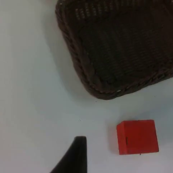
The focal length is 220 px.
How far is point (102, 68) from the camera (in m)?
0.394
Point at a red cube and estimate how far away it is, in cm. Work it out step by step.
Location: (137, 137)
Endpoints: (117, 139), (156, 134)
Apparent size = sqrt((156 - 117)**2 + (139 - 134)**2) = 39 px
Actual size ~ 6.4 cm
Depth = focal length * actual size / apparent size = 220 * 6.4 / 39 = 36.1 cm
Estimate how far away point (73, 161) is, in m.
0.086
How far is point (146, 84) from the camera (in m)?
0.344
